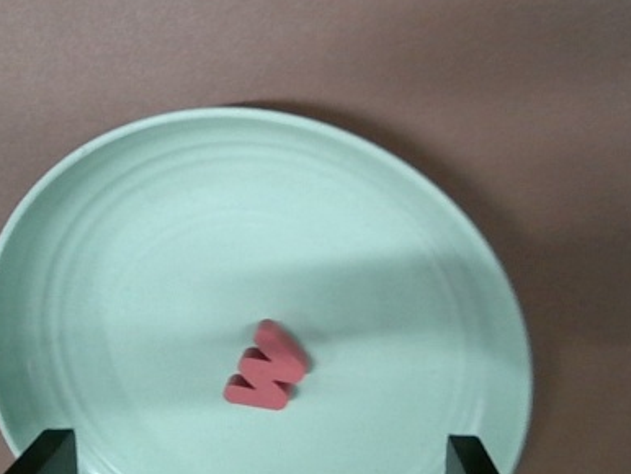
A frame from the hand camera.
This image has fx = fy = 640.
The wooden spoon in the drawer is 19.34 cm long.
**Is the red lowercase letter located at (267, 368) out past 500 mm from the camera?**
No

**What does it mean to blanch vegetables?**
Boil briefly, then cool in ice water

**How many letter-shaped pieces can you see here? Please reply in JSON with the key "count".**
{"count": 1}

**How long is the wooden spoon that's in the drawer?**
19.34 cm

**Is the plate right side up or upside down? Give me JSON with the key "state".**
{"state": "right side up"}

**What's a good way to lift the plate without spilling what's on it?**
Hold the rim and keep it level

